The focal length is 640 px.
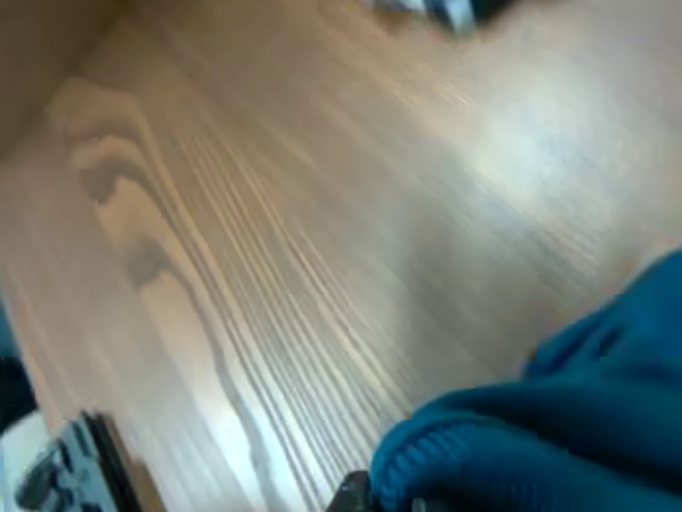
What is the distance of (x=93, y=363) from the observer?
0.57 m

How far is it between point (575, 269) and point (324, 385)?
0.601 ft

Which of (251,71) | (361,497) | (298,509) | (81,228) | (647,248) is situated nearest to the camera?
(361,497)

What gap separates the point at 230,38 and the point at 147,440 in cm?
36.6

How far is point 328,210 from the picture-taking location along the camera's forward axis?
482mm

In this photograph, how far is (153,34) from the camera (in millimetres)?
682

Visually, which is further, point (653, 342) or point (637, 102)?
point (637, 102)

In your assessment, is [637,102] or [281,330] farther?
[281,330]

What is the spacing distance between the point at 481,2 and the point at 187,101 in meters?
0.30

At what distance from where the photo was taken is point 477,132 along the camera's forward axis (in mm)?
435

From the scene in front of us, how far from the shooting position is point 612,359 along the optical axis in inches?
11.91

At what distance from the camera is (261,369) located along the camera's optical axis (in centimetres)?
46.8

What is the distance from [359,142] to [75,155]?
34.6cm

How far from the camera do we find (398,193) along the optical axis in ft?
1.49

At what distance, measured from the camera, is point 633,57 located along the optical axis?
0.39 metres

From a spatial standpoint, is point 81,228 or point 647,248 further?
point 81,228

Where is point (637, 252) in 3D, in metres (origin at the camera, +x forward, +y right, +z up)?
(0.351, 0.171, 0.002)

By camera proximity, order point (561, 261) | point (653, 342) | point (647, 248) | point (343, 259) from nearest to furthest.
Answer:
point (653, 342) < point (647, 248) < point (561, 261) < point (343, 259)

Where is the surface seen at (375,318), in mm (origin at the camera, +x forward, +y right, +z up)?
(431, 24, -43)

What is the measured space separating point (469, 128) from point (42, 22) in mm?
509

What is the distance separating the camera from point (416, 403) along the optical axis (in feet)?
1.30

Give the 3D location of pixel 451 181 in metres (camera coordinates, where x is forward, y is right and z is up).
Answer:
(0.433, 0.077, 0.051)

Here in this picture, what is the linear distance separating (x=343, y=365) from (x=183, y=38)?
39.7 centimetres
